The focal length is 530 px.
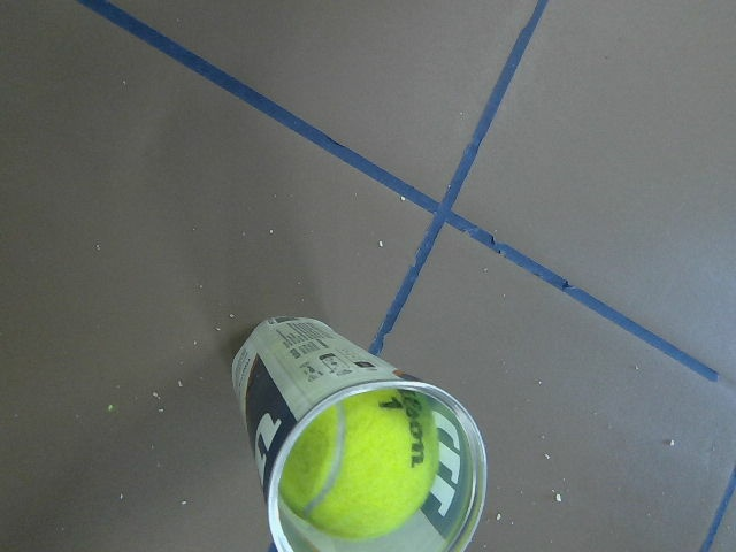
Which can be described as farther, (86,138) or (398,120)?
(398,120)

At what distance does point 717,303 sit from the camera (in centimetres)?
44.6

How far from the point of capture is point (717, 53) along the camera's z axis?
430 mm

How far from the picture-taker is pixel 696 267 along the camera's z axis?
0.44 meters

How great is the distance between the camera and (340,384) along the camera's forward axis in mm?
204

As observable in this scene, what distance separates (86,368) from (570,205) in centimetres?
35.2

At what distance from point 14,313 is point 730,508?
578 mm

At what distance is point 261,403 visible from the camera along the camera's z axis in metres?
0.23

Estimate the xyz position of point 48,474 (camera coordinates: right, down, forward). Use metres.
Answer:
(-0.193, 0.119, 0.321)

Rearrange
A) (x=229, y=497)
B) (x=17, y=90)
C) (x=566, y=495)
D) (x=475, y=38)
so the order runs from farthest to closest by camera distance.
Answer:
(x=566, y=495), (x=475, y=38), (x=229, y=497), (x=17, y=90)

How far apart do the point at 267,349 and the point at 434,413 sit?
0.310 ft

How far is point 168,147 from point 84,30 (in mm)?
81

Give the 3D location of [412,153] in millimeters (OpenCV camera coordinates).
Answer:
(31, -86, 369)

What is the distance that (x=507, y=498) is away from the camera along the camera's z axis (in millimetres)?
405

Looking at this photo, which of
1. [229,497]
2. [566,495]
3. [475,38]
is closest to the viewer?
[229,497]

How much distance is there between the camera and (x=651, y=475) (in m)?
0.44

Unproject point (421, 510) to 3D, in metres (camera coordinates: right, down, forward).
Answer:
(0.024, 0.103, 0.238)

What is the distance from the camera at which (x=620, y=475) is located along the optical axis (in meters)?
0.43

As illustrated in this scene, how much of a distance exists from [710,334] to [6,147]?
53.0cm

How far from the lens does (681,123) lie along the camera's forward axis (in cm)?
42.6

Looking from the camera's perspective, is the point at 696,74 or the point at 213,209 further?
the point at 696,74

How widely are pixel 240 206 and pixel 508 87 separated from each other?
0.21 metres

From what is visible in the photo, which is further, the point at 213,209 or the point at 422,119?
the point at 422,119
